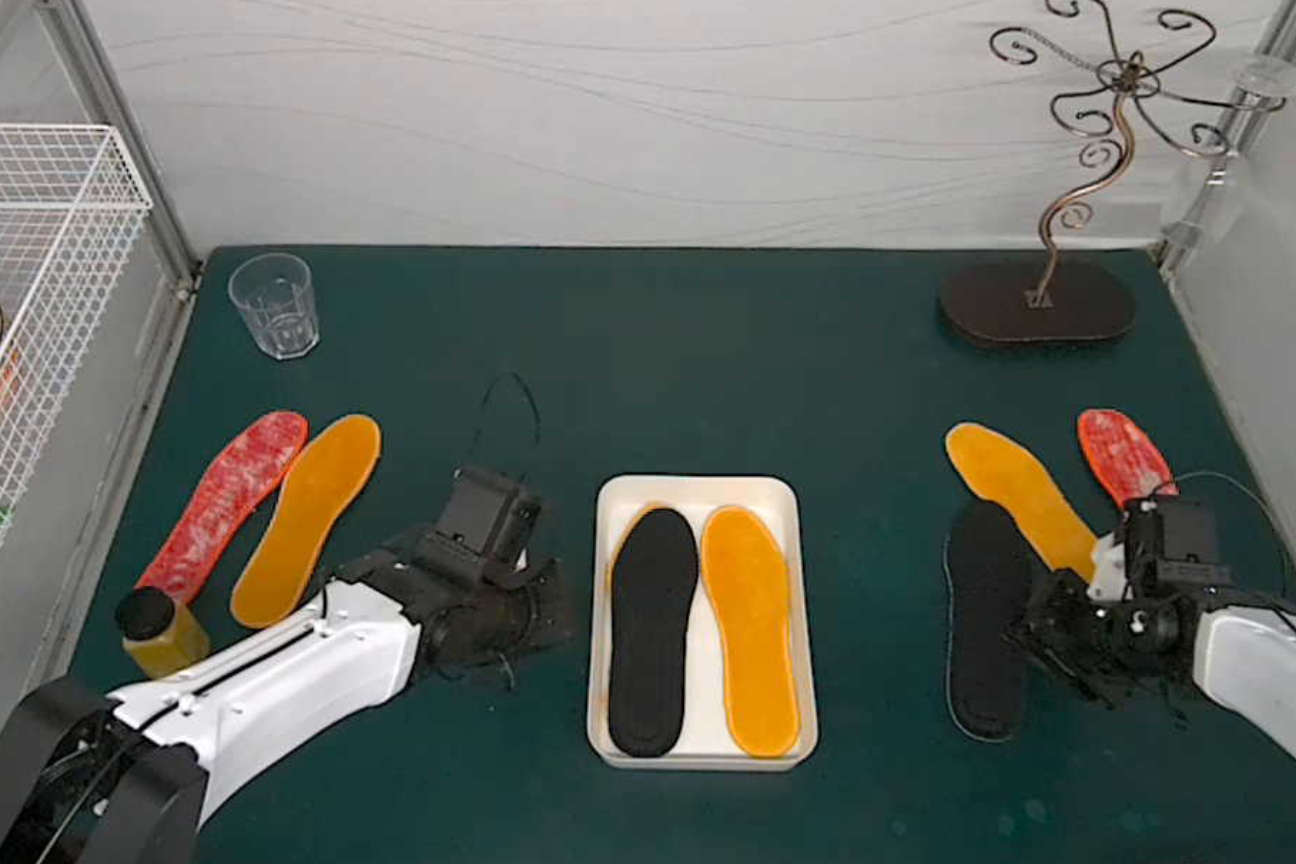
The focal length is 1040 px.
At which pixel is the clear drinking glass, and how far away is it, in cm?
(273, 292), 114.9 cm
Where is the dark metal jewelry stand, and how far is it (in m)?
(1017, 302), 1.193 m
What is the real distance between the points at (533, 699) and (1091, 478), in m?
0.59
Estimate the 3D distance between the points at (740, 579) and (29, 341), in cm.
60.8
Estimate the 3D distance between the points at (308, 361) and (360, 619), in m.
0.60
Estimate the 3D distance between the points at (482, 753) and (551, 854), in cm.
9.9
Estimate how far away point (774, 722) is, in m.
0.88
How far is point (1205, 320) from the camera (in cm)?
125.5
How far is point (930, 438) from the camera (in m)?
1.08
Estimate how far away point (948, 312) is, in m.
1.18
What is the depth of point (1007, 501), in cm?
103.2
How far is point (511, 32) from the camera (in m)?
1.07
